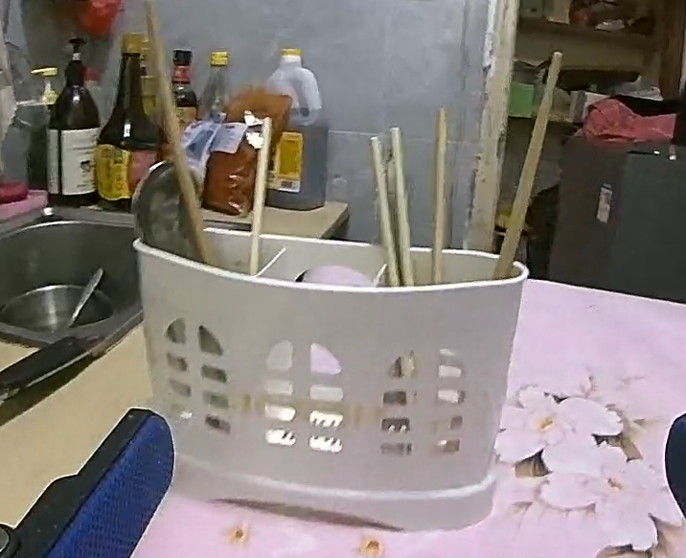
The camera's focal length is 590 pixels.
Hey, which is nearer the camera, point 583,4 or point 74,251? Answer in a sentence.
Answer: Between point 583,4 and point 74,251, the lens is nearest to point 74,251.
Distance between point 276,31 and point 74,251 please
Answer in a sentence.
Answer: The distance separating point 276,31 and point 74,251 is roughly 489 millimetres.
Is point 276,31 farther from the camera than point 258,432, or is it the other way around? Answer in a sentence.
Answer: Of point 276,31 and point 258,432, the one with the larger depth is point 276,31.
